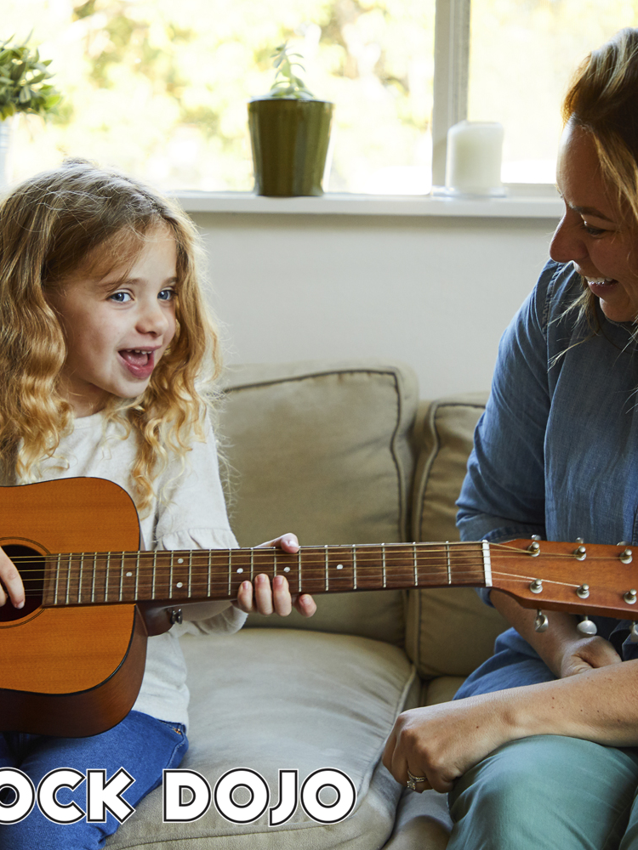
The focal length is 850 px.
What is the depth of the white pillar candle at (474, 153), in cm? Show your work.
Endpoints: (475, 121), (475, 195)
Real size ≈ 15.1 cm
Size in pixels = 195 - 121 = 74 px
Depth = focal length × real size / size in pixels = 850 × 15.1 / 74 = 173.4 cm
